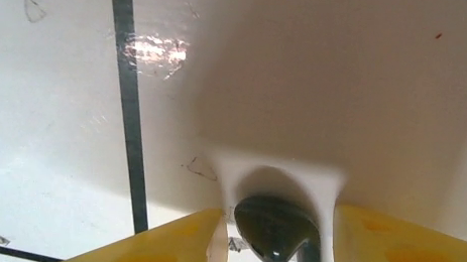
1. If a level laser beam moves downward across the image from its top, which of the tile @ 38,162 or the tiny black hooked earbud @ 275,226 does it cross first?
the tile
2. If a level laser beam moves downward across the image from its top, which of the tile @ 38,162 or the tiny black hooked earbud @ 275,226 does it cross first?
the tile
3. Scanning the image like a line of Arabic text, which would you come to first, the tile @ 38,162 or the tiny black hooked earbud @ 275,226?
the tiny black hooked earbud
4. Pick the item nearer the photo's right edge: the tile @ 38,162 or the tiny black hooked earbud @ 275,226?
the tiny black hooked earbud
